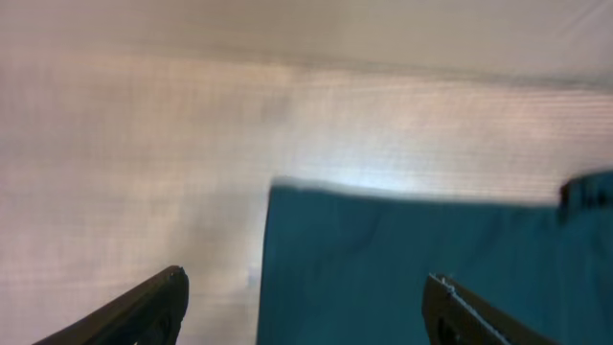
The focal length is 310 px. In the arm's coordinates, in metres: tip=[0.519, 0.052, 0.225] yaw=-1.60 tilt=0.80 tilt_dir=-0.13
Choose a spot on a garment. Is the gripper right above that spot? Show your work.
Garment: at (356, 248)
Going straight down, the gripper lands at: (282, 281)
Offset right in the image ≈ 0.077 m
Offset up in the image ≈ 0.034 m
Image right, in the arm's axes = (cos(yaw), sin(yaw)) = (cos(-1.60), sin(-1.60)) = (-0.029, -1.000)
Image up, in the arm's axes = (-sin(yaw), cos(yaw)) = (1.000, -0.029)
Move = offset right × image right + offset up × image up = 0.077 × (-0.029, -1.000) + 0.034 × (1.000, -0.029) = (0.032, -0.078) m
Target = tip + move = (0.519, 0.052) + (0.032, -0.078) = (0.551, -0.026) m
Length of the move = √(0.032² + (-0.078)²) = 0.084 m
Lined up (within 0.02 m)? 0.084 ≥ 0.02, so no
